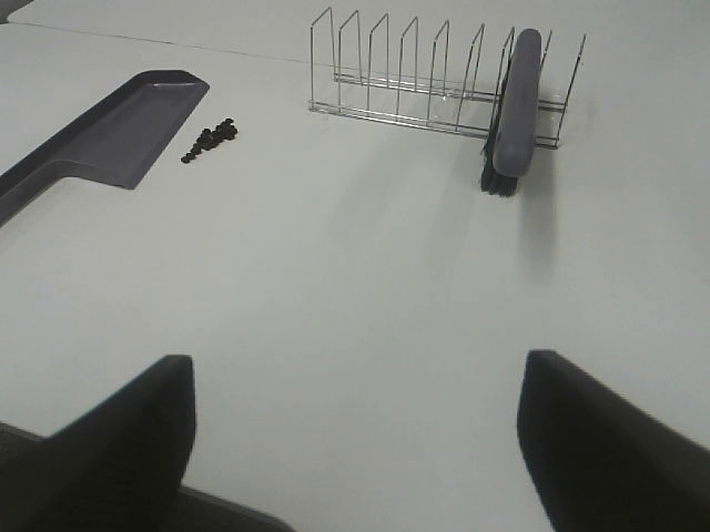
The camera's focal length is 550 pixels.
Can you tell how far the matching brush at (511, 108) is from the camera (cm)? 44 cm
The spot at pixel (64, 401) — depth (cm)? 40 cm
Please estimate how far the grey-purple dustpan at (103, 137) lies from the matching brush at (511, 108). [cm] 45 cm
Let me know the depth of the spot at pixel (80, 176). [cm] 58 cm
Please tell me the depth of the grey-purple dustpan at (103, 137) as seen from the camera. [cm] 63 cm
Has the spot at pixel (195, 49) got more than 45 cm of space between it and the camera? yep
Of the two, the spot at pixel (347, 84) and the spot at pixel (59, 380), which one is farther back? the spot at pixel (347, 84)
